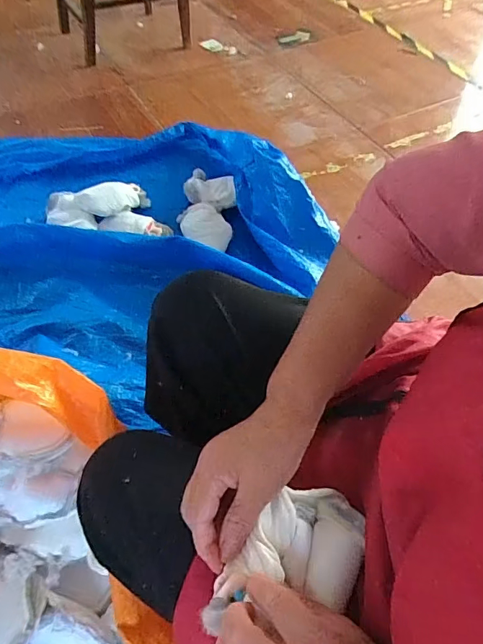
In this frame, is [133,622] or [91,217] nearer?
[133,622]

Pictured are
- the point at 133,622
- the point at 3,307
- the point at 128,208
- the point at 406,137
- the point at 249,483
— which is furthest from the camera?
the point at 406,137

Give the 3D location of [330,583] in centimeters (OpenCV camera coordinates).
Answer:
(6.5, 19.1, 31.6)

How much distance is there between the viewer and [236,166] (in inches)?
42.80

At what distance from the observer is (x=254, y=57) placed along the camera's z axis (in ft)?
5.132

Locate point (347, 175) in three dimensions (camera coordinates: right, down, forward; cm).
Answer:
(31.3, -43.5, 128.4)

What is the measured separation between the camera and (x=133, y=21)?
1.520 m

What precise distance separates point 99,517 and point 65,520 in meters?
0.184

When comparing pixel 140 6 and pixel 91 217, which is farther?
pixel 140 6

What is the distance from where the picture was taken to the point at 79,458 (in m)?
0.631

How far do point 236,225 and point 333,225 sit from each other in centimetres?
25.0

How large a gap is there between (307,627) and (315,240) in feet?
3.006

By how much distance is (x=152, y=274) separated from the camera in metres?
1.019

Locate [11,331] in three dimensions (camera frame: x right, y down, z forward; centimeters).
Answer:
(-49.0, 1.9, 92.1)

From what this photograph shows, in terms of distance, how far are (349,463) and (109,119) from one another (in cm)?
138.0

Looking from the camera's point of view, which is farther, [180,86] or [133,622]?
[180,86]

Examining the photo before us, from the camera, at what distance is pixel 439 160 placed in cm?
30.6

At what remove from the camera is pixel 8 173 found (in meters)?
1.143

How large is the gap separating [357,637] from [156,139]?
1214 mm

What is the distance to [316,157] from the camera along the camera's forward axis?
126.9 cm

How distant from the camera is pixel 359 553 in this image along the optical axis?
0.318 meters

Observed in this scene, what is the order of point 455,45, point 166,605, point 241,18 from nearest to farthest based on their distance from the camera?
point 166,605 < point 241,18 < point 455,45

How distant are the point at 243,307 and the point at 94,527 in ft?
0.883
